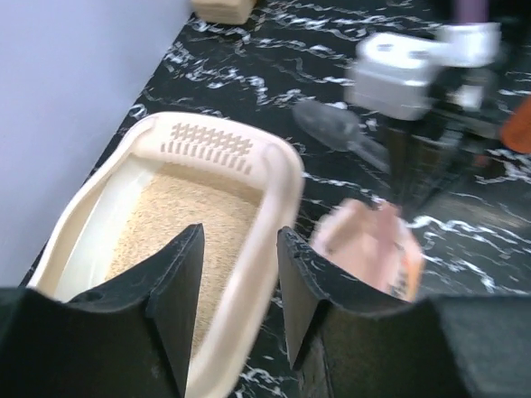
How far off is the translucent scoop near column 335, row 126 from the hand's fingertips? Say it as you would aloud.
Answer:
forty-three centimetres
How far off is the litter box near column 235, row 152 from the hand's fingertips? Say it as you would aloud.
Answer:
thirty-three centimetres
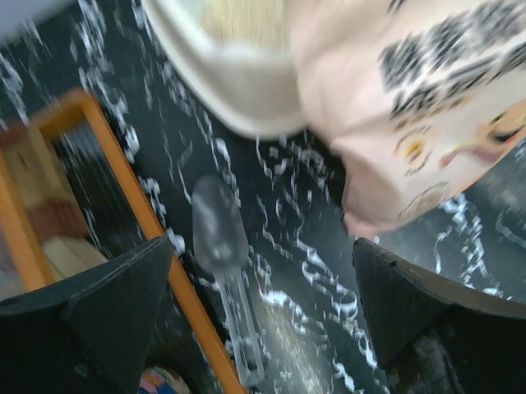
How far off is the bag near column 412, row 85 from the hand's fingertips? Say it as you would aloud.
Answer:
twelve centimetres
